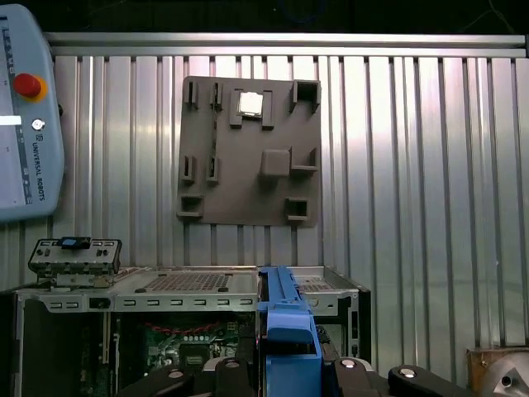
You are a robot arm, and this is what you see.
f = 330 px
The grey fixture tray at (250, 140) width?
8.0 inches
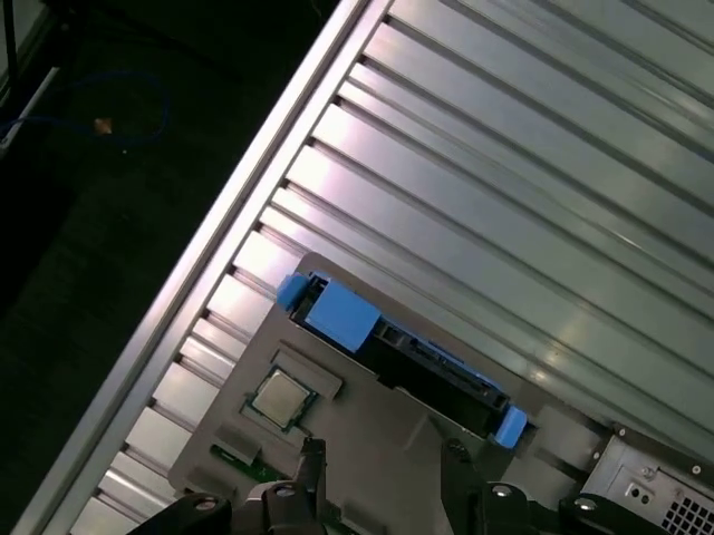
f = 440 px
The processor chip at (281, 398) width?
1.4 inches
